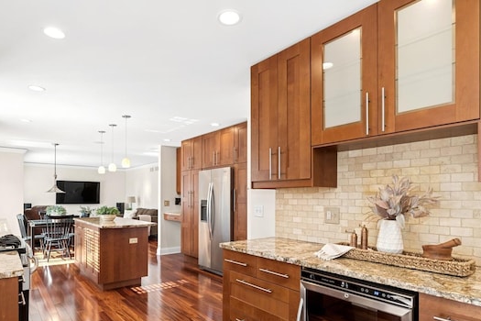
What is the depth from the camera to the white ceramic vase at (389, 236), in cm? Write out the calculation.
Opposite edges: (389, 219), (389, 253)
Real span across the view ≈ 19.5 cm
Span in pixels = 253 - 219 = 34 px
Focal length ≈ 300 px
Depth = focal length * real span / span in pixels = 300 * 19.5 / 34 = 172.1 cm
